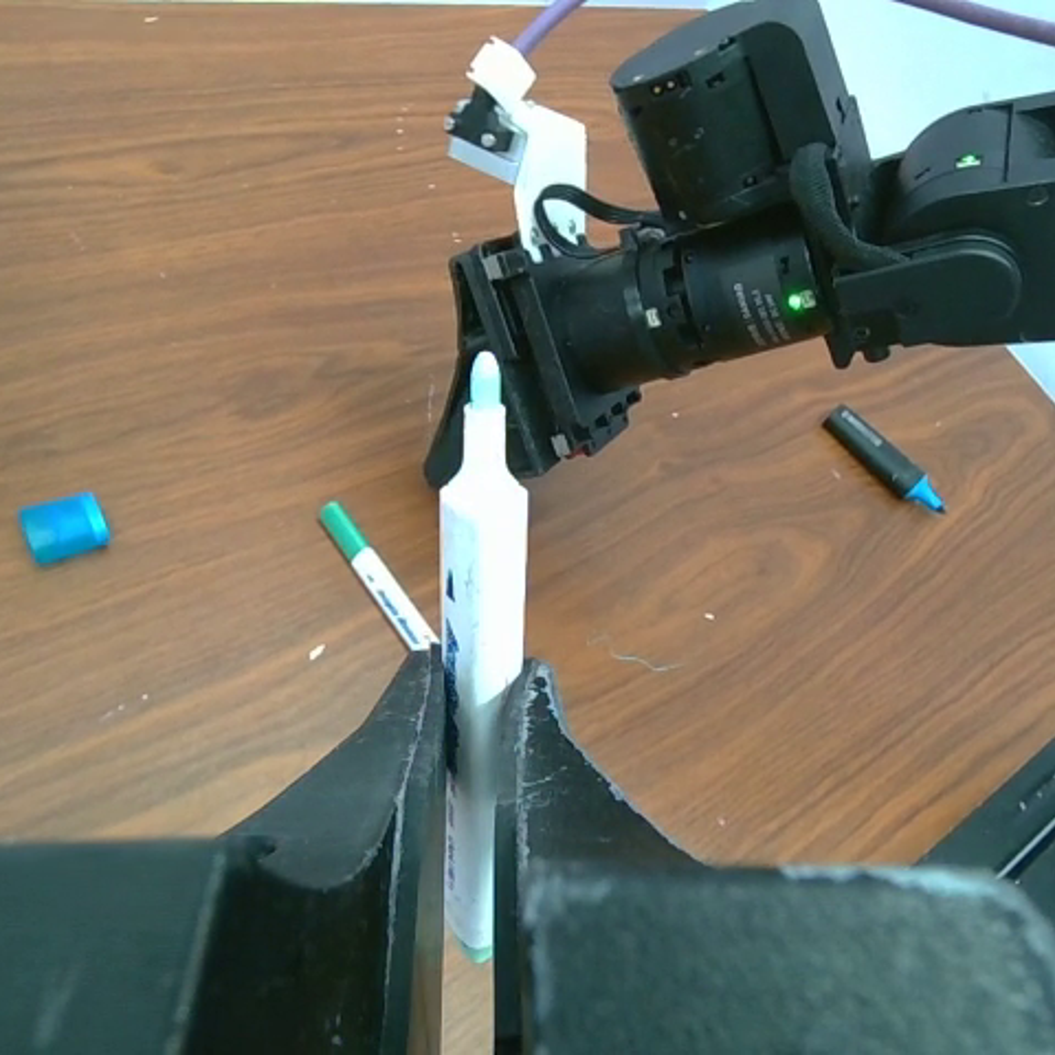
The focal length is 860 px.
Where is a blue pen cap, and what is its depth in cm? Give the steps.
Position in the image: (62, 528)
Opposite edges: (56, 499), (72, 554)
Span in pixels = sqrt((72 - 56)**2 + (554 - 499)**2) = 57 px
Physical span ~ 2.5 cm
Distance from the camera = focal length * physical span / span in pixels = 860 * 2.5 / 57 = 37.7 cm
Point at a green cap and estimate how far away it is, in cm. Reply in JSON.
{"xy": [335, 522], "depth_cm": 41.4}
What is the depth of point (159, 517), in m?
0.392
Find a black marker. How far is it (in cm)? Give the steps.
Position in the image: (906, 482)
Opposite edges: (829, 414), (942, 511)
Span in pixels = sqrt((942 - 829)**2 + (511 - 414)**2) = 149 px
Physical span ~ 10.0 cm
Distance from the camera = focal length * physical span / span in pixels = 860 * 10.0 / 149 = 57.7 cm
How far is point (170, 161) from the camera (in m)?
0.505
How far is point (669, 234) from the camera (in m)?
0.329
